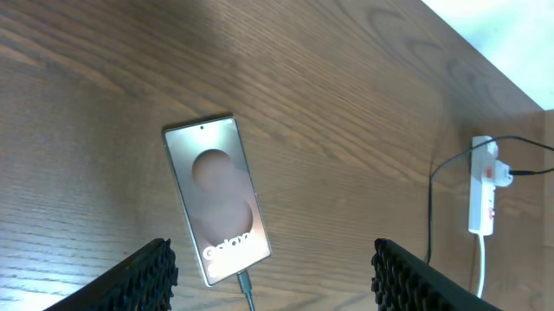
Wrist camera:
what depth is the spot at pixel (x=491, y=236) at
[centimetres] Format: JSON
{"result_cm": 62.9}

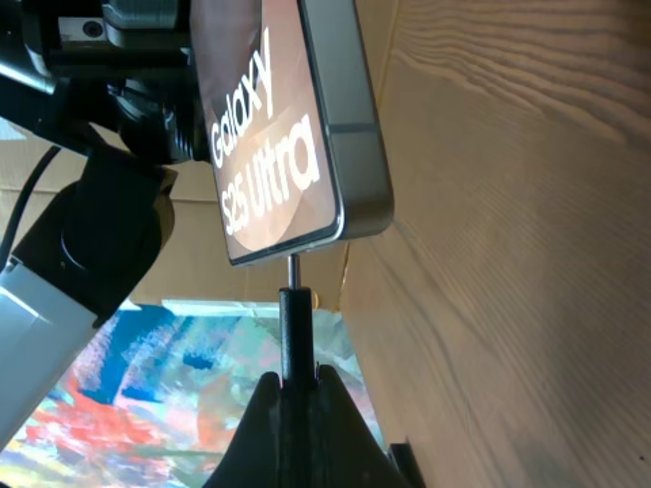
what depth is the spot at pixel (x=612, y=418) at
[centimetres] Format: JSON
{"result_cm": 25.8}

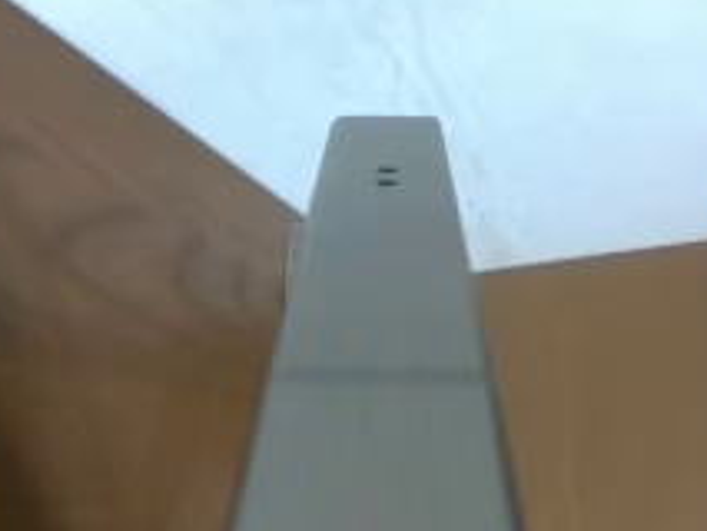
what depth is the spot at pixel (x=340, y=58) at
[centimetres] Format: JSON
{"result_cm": 60.0}

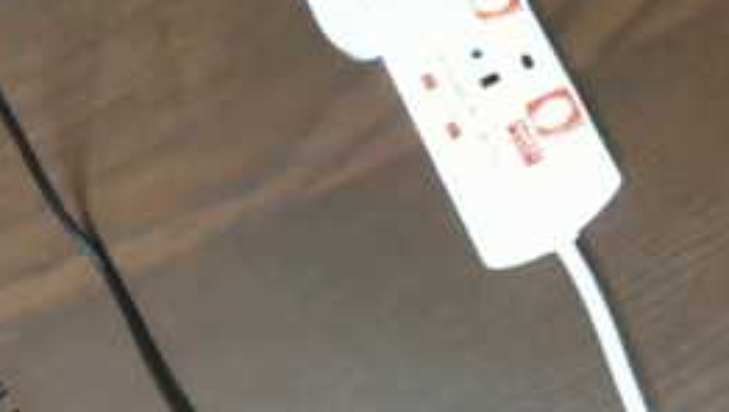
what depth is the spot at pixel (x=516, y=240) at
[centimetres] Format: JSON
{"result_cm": 36.0}

